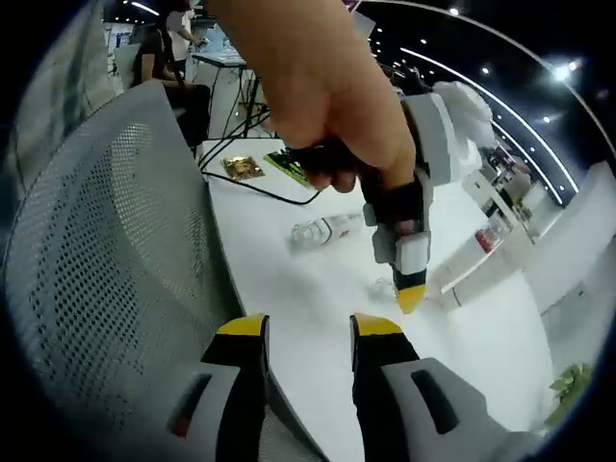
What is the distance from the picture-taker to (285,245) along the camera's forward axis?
25.4cm

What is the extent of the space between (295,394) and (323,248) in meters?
0.185

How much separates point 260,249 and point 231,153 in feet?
0.711

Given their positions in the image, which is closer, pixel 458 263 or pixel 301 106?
pixel 301 106

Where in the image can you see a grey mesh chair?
[106, 250]

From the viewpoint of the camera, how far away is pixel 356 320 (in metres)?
0.097

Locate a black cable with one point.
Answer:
[253,188]

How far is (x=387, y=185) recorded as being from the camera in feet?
0.405

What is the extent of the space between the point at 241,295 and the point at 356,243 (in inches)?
7.25

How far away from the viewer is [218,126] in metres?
1.497

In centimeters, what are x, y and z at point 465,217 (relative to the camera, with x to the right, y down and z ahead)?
(56.7, -3.9, 58.5)

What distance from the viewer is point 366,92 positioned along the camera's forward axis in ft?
0.232

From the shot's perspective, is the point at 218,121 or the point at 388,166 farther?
the point at 218,121

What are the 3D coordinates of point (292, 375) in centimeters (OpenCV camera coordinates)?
(-1.7, 14.0, 15.4)

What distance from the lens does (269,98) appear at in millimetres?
81

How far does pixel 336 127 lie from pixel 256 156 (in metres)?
0.309

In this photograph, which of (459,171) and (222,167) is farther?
(222,167)

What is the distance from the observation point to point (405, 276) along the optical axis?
144 millimetres

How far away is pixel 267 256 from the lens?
23.4 centimetres
